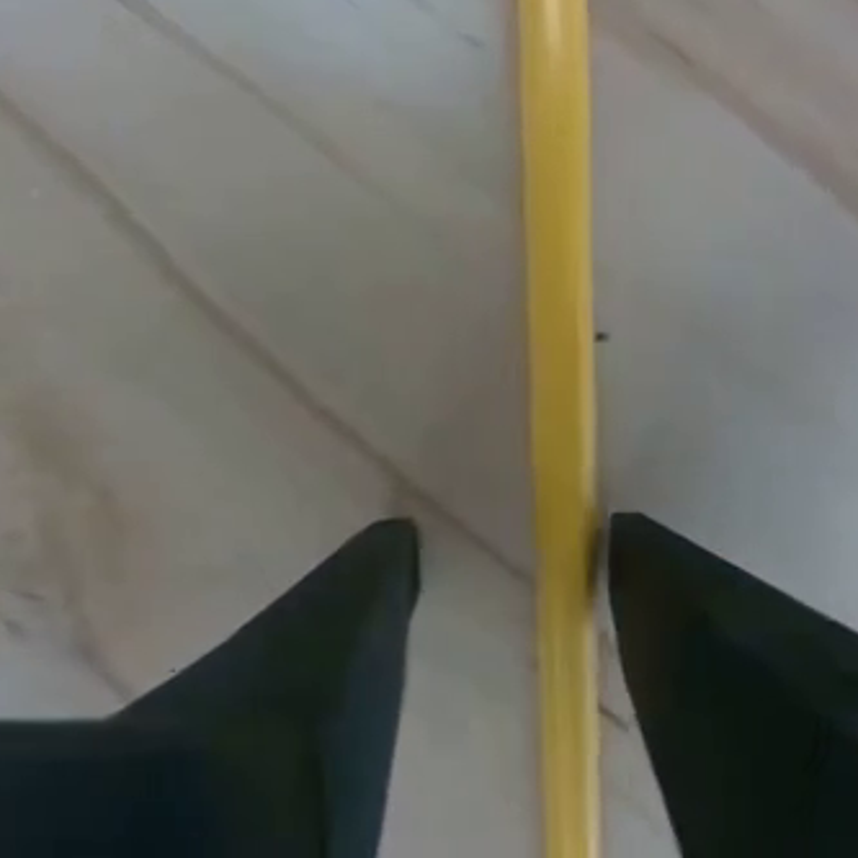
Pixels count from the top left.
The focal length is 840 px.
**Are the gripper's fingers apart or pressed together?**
The gripper's fingers are apart.

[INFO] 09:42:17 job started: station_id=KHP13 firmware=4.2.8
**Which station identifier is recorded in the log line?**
The recorded station identifier is KHP13.

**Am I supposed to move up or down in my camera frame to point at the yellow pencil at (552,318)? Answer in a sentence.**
For pointing at the yellow pencil at (552,318), the required shift in the wrist image is up.

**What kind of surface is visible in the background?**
A pale, veined, marble-like surface

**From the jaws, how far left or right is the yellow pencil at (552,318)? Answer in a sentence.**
Taken left-right from the claw, the yellow pencil at (552,318) is located 0.4 centimetres right.

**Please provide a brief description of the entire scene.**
A long, thin yellow object resembling a pencil or rod runs from the top of the view to the bottom, over a pale, marble-like surface with brownish veins. Two dark gripper fingers enter from the lower corners, one on each side of the yellow object.

